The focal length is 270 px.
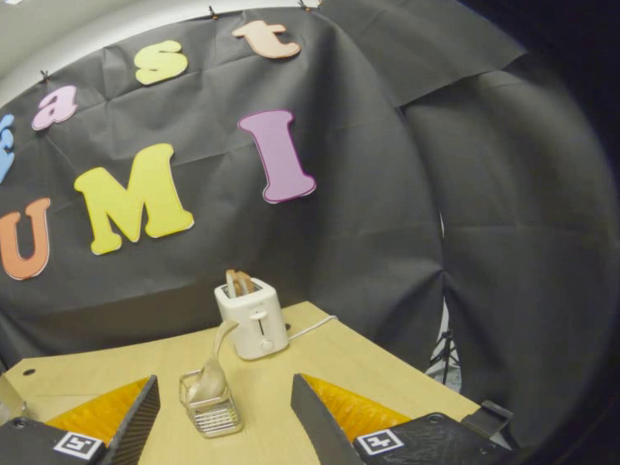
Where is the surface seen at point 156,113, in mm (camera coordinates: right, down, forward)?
(-442, -468, 718)

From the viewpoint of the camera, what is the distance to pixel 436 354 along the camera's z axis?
87.3cm

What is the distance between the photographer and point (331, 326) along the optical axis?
0.64 m

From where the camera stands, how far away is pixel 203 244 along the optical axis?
71.1cm

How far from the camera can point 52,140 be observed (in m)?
0.63

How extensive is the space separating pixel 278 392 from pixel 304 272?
0.46 meters

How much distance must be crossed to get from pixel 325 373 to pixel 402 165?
677mm

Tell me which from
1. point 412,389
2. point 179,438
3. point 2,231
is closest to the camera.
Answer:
point 179,438

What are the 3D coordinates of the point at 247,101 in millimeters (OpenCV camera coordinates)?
(-149, -464, 751)

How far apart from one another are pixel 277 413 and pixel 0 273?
1139mm

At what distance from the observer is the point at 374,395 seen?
34.0cm

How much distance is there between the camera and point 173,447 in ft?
0.76

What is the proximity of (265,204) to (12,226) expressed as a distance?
95.0cm

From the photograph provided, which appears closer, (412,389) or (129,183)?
(412,389)

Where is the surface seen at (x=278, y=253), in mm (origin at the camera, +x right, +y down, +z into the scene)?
(-89, 66, 778)

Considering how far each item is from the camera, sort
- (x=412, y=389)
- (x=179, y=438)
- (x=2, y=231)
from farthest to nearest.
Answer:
(x=2, y=231) > (x=412, y=389) > (x=179, y=438)

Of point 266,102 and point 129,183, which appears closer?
point 129,183

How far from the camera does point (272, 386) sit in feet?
1.34

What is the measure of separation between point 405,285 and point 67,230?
3.570 feet

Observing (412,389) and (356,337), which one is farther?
(356,337)

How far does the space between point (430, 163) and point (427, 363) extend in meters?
0.74

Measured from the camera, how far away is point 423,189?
2.630 feet

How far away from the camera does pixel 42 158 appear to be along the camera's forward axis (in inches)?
24.58
